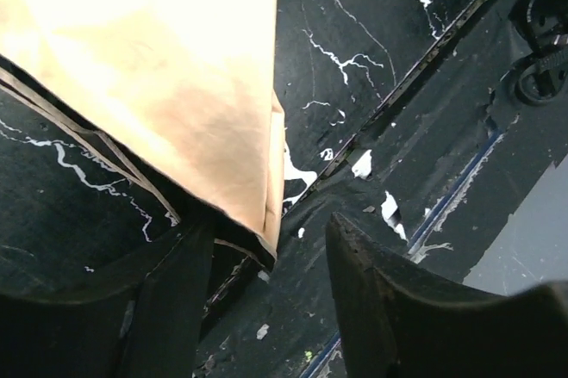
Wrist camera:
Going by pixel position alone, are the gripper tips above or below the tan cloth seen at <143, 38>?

below

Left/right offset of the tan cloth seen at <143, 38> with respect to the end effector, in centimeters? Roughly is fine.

left 4 cm

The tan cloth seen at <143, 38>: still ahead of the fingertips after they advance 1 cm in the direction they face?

yes

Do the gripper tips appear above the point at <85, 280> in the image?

yes

